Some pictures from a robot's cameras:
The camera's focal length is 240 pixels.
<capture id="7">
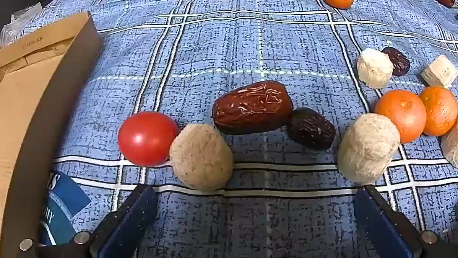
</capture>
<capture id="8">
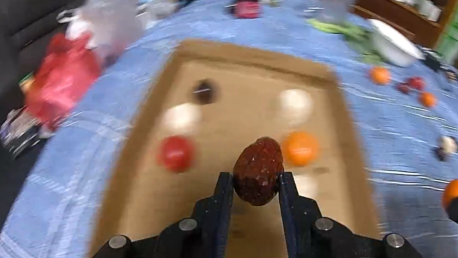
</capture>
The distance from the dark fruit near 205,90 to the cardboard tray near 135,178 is eleven centimetres.
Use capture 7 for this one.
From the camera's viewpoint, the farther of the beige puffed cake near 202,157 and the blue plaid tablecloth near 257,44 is the blue plaid tablecloth.
